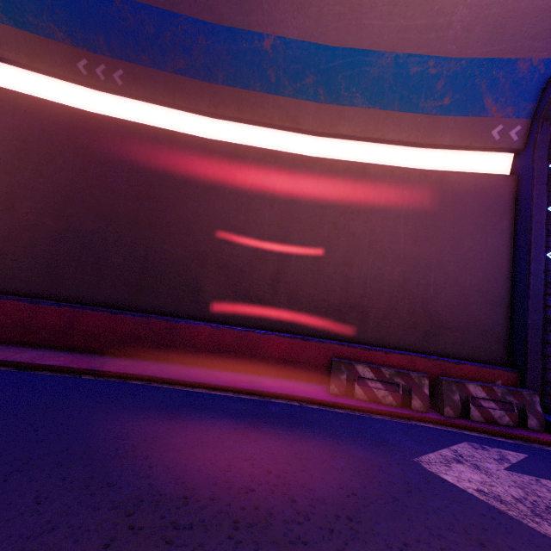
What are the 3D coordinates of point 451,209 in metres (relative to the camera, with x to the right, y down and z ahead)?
(6.00, -2.24, 9.39)

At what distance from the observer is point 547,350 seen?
7914 millimetres

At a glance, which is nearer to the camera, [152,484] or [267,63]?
[152,484]

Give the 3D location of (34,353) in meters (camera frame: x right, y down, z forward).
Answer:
(-6.24, 2.01, 7.12)

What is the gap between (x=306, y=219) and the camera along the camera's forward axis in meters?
9.64

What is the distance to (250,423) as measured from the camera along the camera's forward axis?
5.16 meters

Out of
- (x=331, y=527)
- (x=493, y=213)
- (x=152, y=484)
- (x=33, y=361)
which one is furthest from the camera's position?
(x=493, y=213)

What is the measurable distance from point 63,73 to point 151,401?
10.5m

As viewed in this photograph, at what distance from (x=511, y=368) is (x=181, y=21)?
14.5 m

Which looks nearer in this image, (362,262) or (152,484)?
(152,484)

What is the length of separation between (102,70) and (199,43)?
3.28 metres

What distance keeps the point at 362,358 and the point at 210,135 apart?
936cm

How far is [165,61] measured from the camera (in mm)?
8953

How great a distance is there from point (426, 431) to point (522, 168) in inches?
351

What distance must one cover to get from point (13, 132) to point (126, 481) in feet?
35.7

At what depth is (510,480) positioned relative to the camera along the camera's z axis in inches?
174

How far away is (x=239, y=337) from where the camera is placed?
8508 mm

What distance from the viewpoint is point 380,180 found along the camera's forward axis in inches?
382

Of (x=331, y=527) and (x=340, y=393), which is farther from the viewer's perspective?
(x=340, y=393)

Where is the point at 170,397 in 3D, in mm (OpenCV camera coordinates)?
(-2242, 2589, 5855)

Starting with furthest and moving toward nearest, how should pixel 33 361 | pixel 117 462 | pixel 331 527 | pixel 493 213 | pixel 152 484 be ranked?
pixel 493 213
pixel 33 361
pixel 117 462
pixel 152 484
pixel 331 527

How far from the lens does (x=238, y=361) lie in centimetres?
842

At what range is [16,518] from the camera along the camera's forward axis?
96.8 inches
